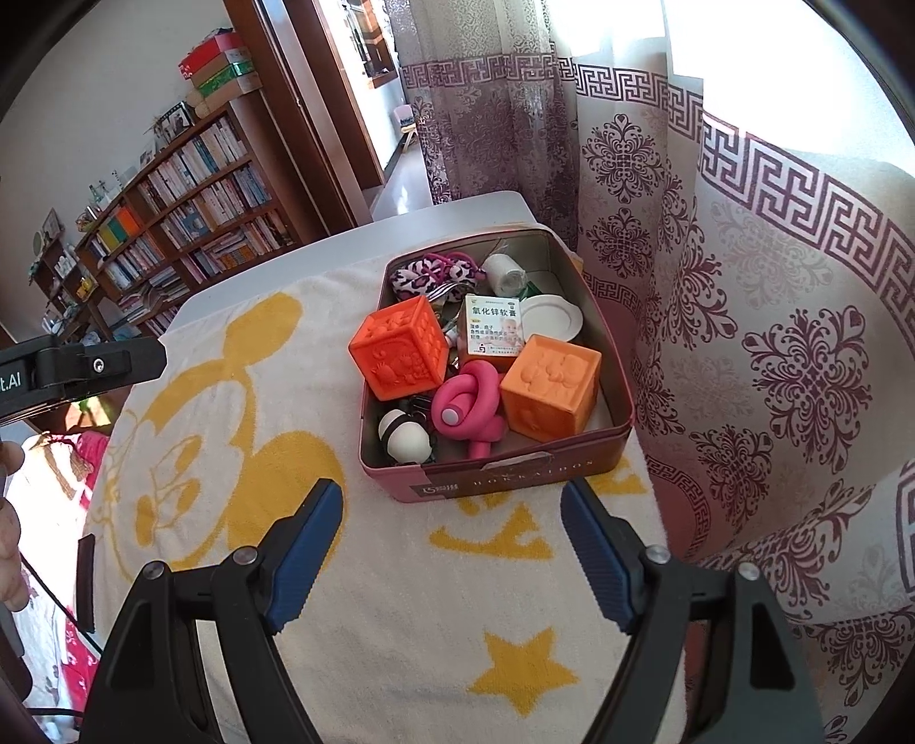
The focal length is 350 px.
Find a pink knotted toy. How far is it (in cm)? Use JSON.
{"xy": [465, 404], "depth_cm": 23.9}
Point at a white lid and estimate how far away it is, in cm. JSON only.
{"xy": [551, 316], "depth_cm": 29.3}
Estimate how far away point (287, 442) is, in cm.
31.3
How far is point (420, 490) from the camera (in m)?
0.23
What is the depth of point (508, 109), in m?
0.42
